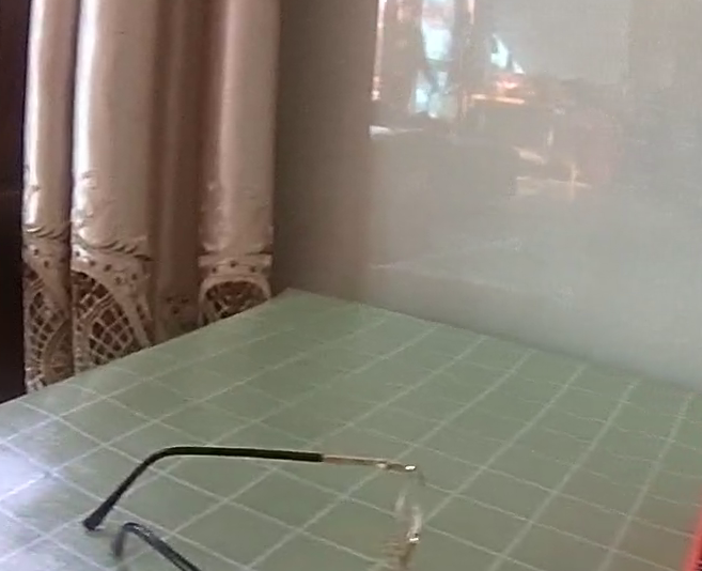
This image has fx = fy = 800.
- what is distance of the point at x=237, y=292 to the camera
(Unit: centimetres)
- ~64.5 centimetres
- For this image, determine the depth of the point at x=427, y=57. (Unit: centimetres)
- ~60.9 centimetres
- Depth-wise, the point at x=10, y=120 or the point at x=77, y=47: which comes first?
- The point at x=77, y=47
